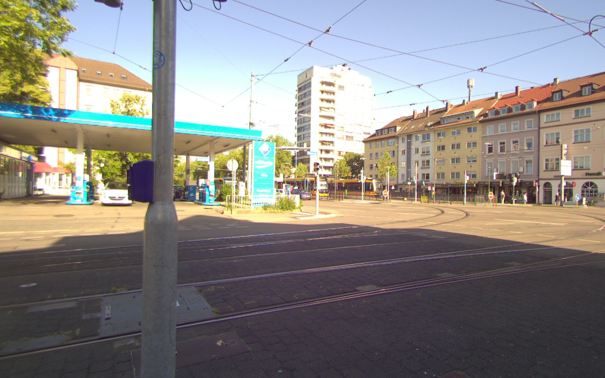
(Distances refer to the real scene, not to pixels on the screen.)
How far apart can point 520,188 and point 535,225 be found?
5096 centimetres

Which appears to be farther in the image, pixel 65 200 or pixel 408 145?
pixel 408 145

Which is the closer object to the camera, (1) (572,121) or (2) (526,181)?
(1) (572,121)

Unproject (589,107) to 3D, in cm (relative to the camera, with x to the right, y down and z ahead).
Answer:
(4100, -1119, 4792)

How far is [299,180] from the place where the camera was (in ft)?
193

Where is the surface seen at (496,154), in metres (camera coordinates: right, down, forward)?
(34.38, -5.81, 59.80)

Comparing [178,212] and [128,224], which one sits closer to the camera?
[128,224]

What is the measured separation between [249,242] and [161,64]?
710cm

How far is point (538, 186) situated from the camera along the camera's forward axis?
53.8 metres

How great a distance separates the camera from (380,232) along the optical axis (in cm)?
1044

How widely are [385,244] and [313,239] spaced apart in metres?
1.82

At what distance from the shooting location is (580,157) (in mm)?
48903

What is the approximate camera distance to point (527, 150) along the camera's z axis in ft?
181

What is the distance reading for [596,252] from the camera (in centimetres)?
752

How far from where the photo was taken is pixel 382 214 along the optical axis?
58.0 ft

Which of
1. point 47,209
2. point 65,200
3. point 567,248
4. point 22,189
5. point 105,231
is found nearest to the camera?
point 567,248

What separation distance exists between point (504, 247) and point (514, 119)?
195 feet

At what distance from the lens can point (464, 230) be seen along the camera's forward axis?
1130 cm

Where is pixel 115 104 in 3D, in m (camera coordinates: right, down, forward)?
(-28.26, -12.38, 52.41)

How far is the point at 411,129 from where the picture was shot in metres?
76.2

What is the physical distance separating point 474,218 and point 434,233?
691 cm

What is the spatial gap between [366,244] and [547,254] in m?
3.85

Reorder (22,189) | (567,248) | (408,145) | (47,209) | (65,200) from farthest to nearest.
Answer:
(408,145) > (22,189) > (65,200) > (47,209) > (567,248)
